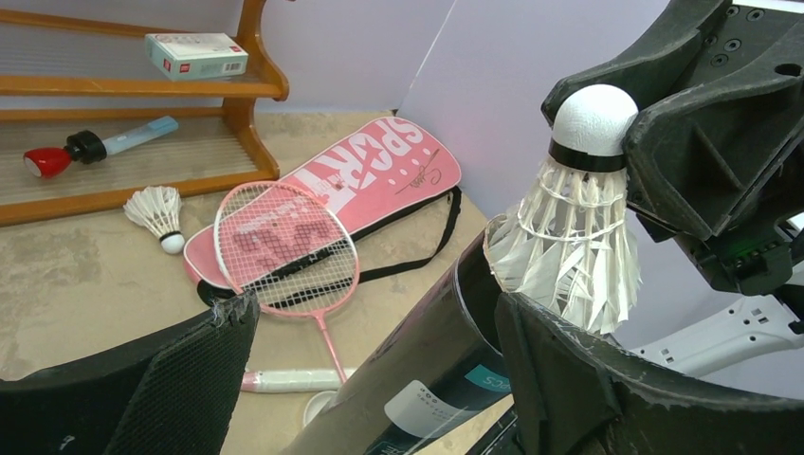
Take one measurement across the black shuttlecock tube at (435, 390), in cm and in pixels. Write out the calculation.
True span: about 6.1 cm
Endpoints: (383, 343), (467, 419)
Span in pixels = sqrt((467 - 383)^2 + (419 - 343)^2) = 113 px
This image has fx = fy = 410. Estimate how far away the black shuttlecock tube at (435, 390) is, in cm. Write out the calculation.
Distance from the camera = focal length * true span / span in pixels = 410 * 6.1 / 113 = 22.1 cm
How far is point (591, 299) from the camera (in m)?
0.143
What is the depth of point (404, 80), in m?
1.041
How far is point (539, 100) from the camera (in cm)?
84.8
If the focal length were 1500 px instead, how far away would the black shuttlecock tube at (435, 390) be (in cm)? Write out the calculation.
Distance from the camera = focal length * true span / span in pixels = 1500 * 6.1 / 113 = 81.0 cm
